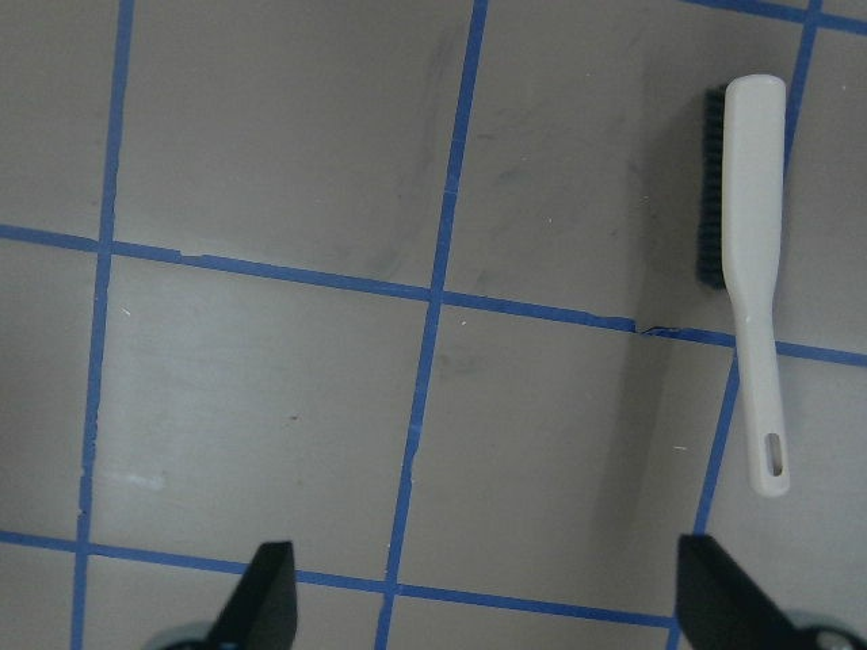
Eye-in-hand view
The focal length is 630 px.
Q: In this wrist-cam shot, is the brush on the left or the right side of the fingers?
A: right
Q: Given the wrist camera frame, should the end effector be moved up or down to point directly at the brush?
A: up
